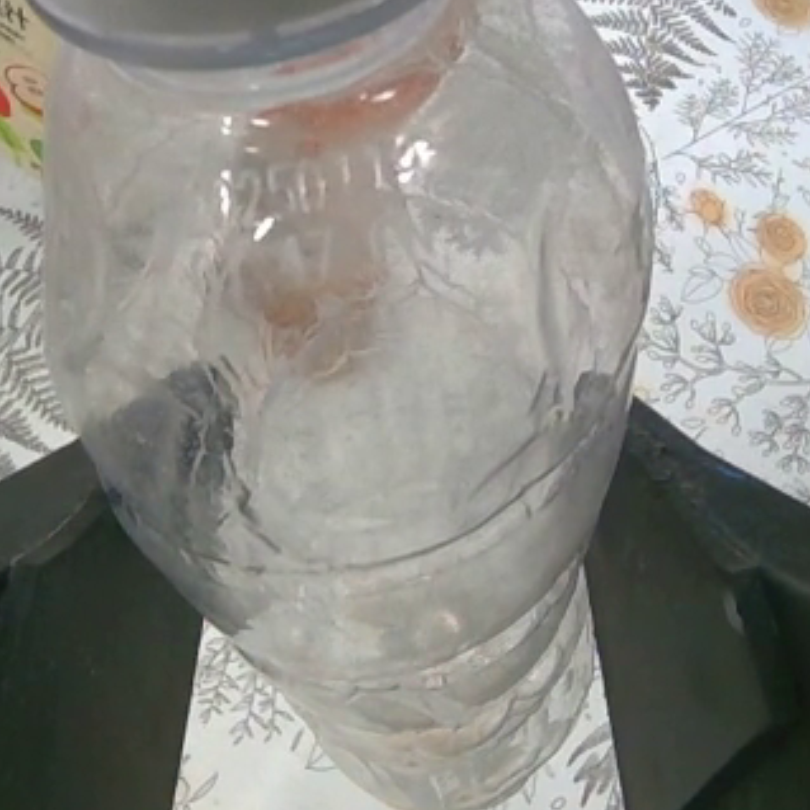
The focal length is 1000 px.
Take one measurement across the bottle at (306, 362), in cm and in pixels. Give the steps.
Real size ≈ 5.4 cm
Edges: (53, 380), (634, 341)
Apparent size = √((634 − 53)² + (380 − 341)²) = 582 px
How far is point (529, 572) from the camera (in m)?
0.101
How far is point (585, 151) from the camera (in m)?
0.086
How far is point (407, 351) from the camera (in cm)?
7.9
